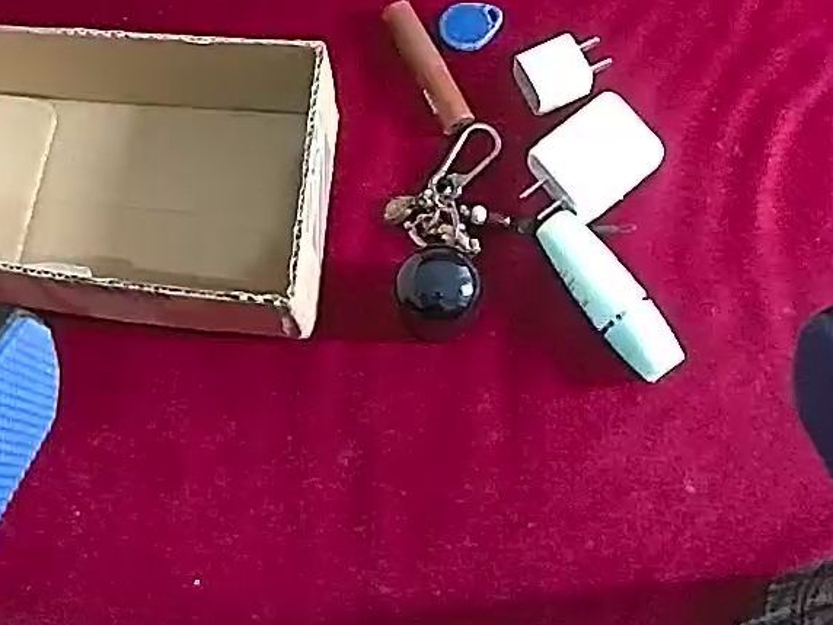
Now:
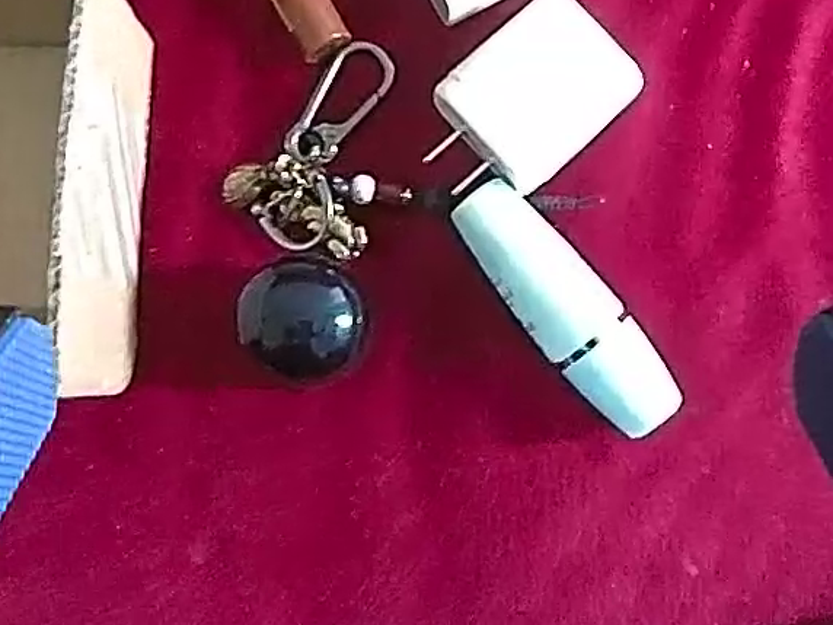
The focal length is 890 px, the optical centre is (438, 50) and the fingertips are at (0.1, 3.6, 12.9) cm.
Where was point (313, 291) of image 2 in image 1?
[448, 267]
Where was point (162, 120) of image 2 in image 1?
[342, 167]
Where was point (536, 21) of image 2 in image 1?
[596, 112]
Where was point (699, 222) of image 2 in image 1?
[700, 250]
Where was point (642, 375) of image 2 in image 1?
[657, 338]
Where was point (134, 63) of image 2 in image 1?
[333, 127]
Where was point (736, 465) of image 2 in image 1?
[723, 417]
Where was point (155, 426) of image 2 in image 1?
[323, 366]
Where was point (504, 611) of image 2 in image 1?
[556, 510]
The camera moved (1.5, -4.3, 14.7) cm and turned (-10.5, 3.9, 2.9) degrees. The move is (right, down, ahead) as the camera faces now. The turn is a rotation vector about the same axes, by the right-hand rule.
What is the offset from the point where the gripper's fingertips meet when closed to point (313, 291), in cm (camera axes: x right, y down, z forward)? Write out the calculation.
Same point in image 1: (448, 267)
Lens distortion: small
Corrected for the turn = (448, 267) rotated by (10.5, -3.9, -2.9) degrees = (394, 101)
Shift in y = 101 - 291 = -190 px
Pixels from centre = 101 - 50 = 51 px
Depth = (focal length · move down - pixels from centre · move ahead) / shift = (890 · (-4.3) - 51 · 14.7) / (-190) = (-3827 - 749.7) / (-190) = -4576.7 / (-190) = 24.1 cm
Right of the camera ≈ -3.5 cm
Down from the camera ≈ 6.7 cm
Offset = (right, down, depth) - fingertips = (-3.5, 6.7, 24.1) - (0.1, 3.6, 12.9) = (-3.6, 3.1, 11.2) cm
Between the fingers? no
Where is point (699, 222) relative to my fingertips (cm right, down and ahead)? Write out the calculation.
Same point in image 1: (700, 250)
Lens distortion: small
Corrected for the turn = (700, 250) rotated by (10.5, -3.9, -2.9) degrees = (636, 70)
Shift in y = 70 - 222 = -152 px
Pixels from centre = 70 - 50 = 20 px
Depth = (focal length · move down - pixels from centre · move ahead) / shift = (890 · (-4.3) - 20 · 14.7) / (-152) = (-3827 - 294) / (-152) = -4121 / (-152) = 27.1 cm
Right of the camera ≈ 8.3 cm
Down from the camera ≈ 5.4 cm
Offset = (right, down, depth) - fingertips = (8.3, 5.4, 27.1) - (0.1, 3.6, 12.9) = (8.2, 1.8, 14.2) cm
Between the fingers? no
